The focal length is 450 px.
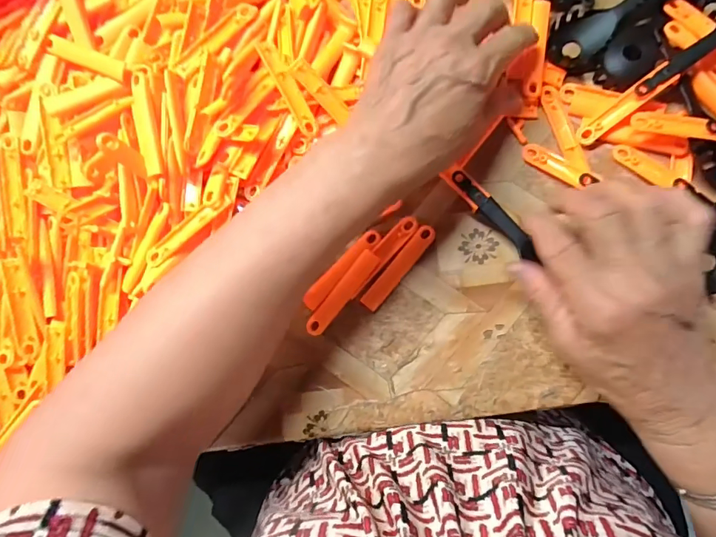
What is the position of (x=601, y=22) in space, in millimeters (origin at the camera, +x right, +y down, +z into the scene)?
(184, -186, 321)

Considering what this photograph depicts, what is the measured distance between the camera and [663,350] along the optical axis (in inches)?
9.07

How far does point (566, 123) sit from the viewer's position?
0.323 m

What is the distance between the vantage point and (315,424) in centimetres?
33.0

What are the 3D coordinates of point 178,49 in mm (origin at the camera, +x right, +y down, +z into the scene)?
(-131, -162, 343)

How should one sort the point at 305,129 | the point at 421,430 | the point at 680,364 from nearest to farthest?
the point at 680,364
the point at 421,430
the point at 305,129

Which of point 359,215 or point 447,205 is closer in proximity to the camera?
point 359,215

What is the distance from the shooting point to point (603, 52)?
0.311m

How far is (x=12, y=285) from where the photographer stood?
0.363m

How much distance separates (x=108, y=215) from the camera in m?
0.357

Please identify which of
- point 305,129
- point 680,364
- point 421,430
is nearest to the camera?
point 680,364

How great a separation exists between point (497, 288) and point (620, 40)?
206mm

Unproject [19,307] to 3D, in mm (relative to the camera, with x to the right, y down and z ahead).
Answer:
(-255, 30, 364)

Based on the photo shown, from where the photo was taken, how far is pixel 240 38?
0.353m

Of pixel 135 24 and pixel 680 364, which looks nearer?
pixel 680 364

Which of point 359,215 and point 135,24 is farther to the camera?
point 135,24

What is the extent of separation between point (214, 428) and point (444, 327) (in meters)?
0.164

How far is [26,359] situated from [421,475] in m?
0.316

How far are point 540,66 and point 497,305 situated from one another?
18.1 cm

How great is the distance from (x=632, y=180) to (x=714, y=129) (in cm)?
5.7

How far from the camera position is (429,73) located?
258 millimetres

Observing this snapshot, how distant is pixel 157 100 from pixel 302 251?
0.608 ft

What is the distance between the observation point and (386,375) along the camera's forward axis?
1.066 feet
